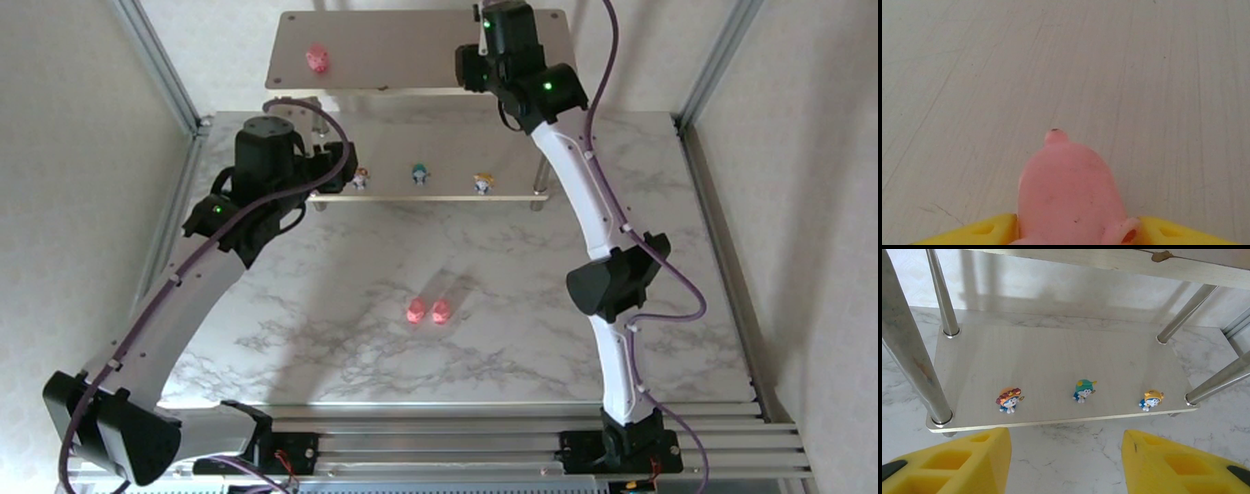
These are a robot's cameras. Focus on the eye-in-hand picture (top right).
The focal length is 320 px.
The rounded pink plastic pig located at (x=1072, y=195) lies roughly 2 cm from the fingertips.
